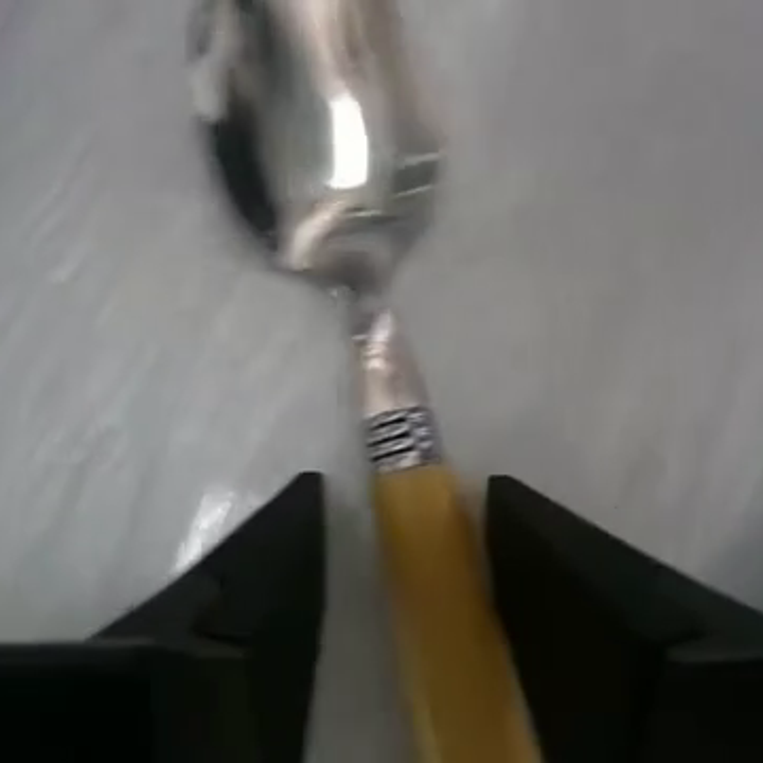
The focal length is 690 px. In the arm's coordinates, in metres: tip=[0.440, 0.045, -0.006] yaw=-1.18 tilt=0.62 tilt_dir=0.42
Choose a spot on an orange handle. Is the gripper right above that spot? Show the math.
Orange handle: pixel (427, 556)
Going straight down, the gripper lands at: (406, 508)
Offset right in the picture ~ 0.002 m
Offset up in the picture ~ -0.007 m
Picture right, in the arm's axes = (cos(yaw), sin(yaw)) = (cos(-1.18), sin(-1.18)) = (0.381, -0.925)
Picture up, in the arm's axes = (-sin(yaw), cos(yaw)) = (0.925, 0.381)
Move = offset right * picture right + offset up * picture up = 0.002 * (0.381, -0.925) + (-0.007) * (0.925, 0.381) = (-0.006, -0.005) m
New position = tip + move = (0.440, 0.045) + (-0.006, -0.005) = (0.434, 0.040) m
Distance to move = sqrt((-0.006)**2 + (-0.005)**2) = 0.008 m
Lined up (within 0.02 m)? 0.008 < 0.02, so yes
